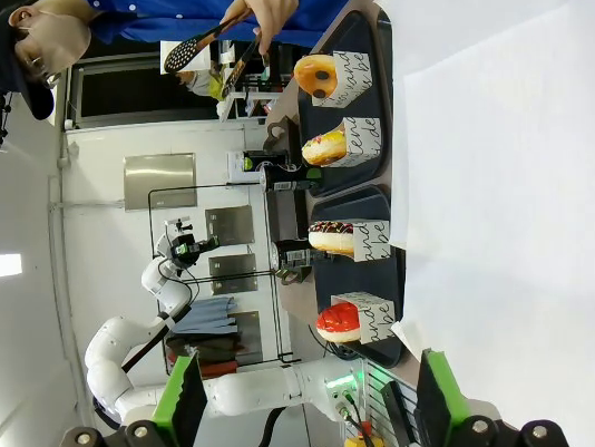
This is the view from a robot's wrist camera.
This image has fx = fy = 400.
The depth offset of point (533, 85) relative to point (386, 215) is -0.280 meters.
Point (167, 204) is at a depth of 4.392 meters.
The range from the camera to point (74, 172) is 4.136 meters.
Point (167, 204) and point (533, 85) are 4.439 meters apart.
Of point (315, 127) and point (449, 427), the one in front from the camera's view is point (449, 427).
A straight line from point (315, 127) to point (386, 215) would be 0.307 meters long.
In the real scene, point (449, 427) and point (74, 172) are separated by 4.857 meters, point to point.
